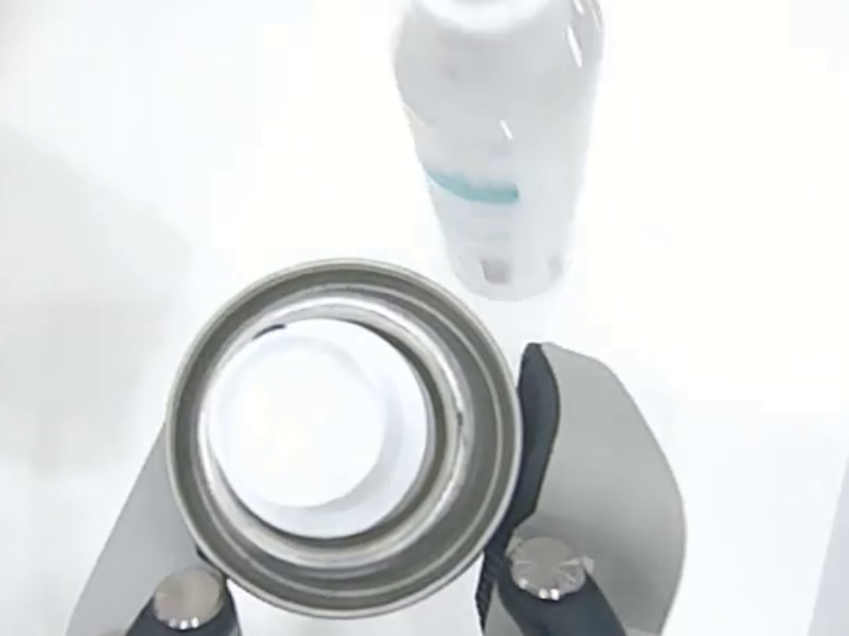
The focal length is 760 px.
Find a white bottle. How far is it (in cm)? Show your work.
Position in the image: (501, 97)
Opposite edges: (393, 50), (598, 82)
Apparent size = √((598 - 393)² + (82 - 50)²) = 207 px
Real size ≈ 3.8 cm
Distance = focal length × real size / apparent size = 760 × 3.8 / 207 = 14.0 cm
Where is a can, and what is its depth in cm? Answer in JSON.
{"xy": [343, 441], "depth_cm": 8.0}
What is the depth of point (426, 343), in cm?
9.1
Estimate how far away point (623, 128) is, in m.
0.223
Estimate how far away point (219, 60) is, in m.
0.257
